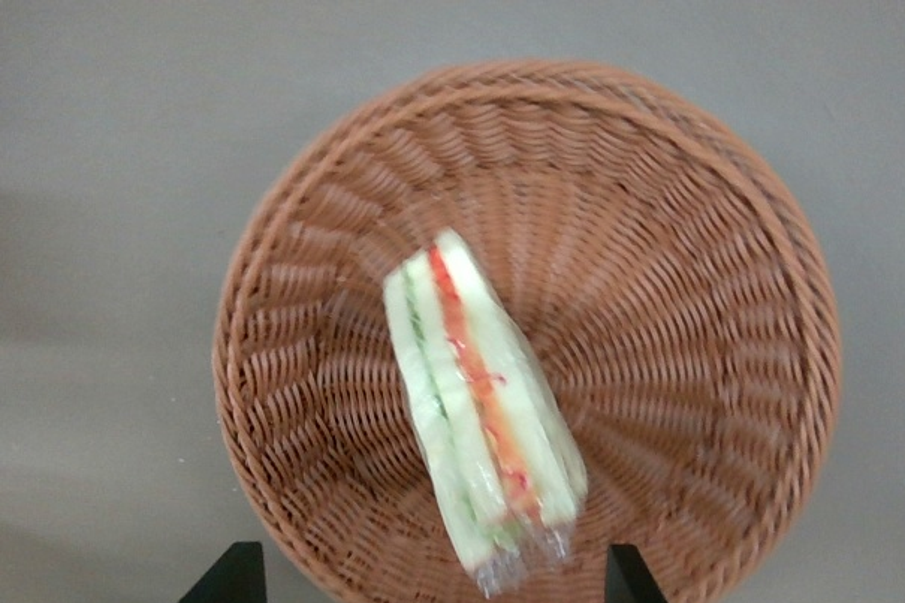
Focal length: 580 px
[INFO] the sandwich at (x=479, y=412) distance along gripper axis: 7.0 centimeters
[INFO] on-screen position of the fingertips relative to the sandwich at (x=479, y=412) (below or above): Below
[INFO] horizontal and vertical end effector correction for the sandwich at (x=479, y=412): Right 1.1 centimeters, up 2.3 centimeters
